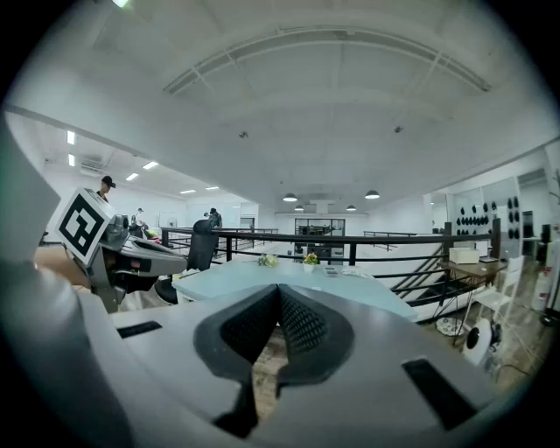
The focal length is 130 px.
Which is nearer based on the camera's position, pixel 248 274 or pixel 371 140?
pixel 248 274

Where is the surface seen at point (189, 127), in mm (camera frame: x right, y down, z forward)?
(-1823, -1892, 2002)

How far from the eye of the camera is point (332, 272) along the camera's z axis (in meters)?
0.88

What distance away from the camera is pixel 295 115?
2451 mm

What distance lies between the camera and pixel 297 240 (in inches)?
53.28

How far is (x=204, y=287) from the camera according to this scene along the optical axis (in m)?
0.64

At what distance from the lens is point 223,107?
1976mm

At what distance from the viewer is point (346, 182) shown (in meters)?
5.16

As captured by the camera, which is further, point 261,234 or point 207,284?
point 261,234

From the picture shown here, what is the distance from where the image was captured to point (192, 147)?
2397 mm

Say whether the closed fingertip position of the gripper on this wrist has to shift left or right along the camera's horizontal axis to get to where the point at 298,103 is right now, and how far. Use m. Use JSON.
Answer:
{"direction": "right", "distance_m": 0.381}

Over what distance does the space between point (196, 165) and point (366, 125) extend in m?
4.26

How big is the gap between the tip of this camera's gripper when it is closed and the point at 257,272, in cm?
91.4

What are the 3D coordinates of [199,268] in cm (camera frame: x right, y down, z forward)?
(-91.2, 52.8, 132.0)

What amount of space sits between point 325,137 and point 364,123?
41.04 inches

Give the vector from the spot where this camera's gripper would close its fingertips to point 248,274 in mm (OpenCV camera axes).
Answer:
(-226, 326, 794)

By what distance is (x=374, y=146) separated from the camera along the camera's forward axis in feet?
9.89

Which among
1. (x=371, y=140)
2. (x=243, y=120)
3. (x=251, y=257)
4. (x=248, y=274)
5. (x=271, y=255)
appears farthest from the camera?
(x=371, y=140)

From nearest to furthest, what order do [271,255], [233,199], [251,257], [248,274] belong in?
[248,274]
[271,255]
[251,257]
[233,199]

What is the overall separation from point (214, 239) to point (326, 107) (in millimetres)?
3223

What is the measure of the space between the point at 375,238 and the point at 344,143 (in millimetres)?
3241

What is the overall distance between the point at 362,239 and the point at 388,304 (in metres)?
0.83

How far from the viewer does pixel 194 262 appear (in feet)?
4.51

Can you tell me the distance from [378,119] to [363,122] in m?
0.37

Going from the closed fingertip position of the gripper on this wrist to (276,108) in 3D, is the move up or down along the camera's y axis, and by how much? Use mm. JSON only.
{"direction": "up", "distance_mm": 2412}

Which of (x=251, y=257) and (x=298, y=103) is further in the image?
(x=298, y=103)

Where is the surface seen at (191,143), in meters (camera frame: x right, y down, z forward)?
(-1.930, -1.700, 2.292)
